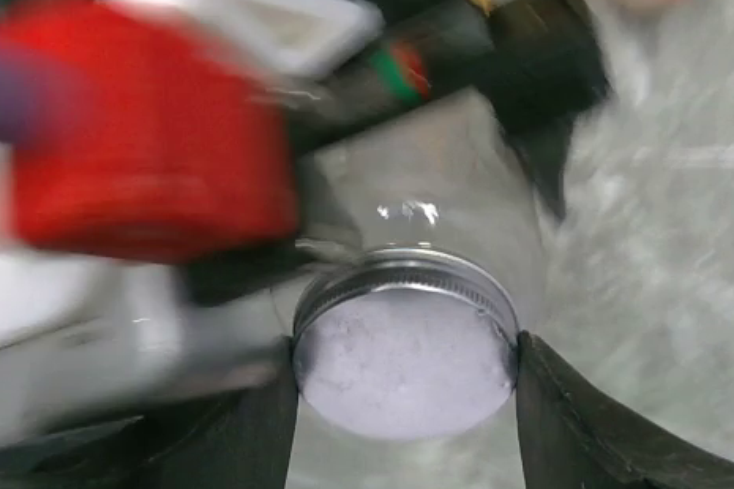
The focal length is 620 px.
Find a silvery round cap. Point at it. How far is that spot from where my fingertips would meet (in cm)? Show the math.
Where the fingertips would meet: at (404, 349), depth ≈ 14.9 cm
Silvery round cap: at (406, 332), depth ≈ 13.7 cm
Forward = object depth - fingertip depth = 13.7 - 14.9 = -1.2 cm
Right of the fingertips ≈ 0.1 cm
Down from the fingertips ≈ -0.5 cm
Distance = sqrt(forward^2 + right^2 + down^2) = sqrt((-1.2)^2 + 0.1^2 + (-0.5)^2) = 1.3 cm
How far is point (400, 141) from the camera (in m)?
0.170
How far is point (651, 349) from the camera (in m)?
0.437
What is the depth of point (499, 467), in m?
0.448
